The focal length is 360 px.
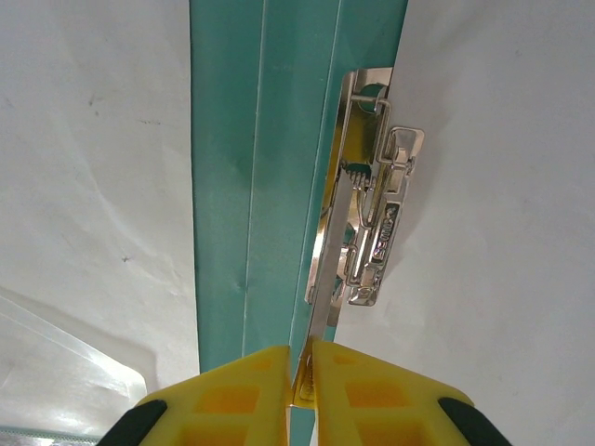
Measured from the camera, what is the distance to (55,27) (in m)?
0.101

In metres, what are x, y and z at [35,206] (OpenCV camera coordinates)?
(-0.094, -0.006, 0.129)

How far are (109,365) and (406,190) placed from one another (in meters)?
0.154

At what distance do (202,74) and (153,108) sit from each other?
0.019 metres

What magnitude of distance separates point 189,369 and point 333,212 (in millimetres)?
111

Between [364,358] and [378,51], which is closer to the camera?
[364,358]

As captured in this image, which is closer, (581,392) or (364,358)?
(364,358)

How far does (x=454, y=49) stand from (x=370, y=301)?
9.3 cm

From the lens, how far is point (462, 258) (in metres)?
0.136

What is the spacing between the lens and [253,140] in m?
0.115

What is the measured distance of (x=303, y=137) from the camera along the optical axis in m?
0.114

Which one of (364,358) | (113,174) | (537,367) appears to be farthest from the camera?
(537,367)

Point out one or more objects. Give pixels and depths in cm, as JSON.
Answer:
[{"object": "clip", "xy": [374, 233], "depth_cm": 12.6}, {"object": "files", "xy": [225, 186], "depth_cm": 12.3}, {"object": "open folder", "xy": [246, 186], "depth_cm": 12.3}]

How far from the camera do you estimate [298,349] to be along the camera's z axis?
16.0 centimetres

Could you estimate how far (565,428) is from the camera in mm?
184

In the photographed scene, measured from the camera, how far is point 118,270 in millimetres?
141

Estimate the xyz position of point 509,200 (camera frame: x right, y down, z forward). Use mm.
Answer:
(73, -8, 124)

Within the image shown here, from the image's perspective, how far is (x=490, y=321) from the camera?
0.150 meters
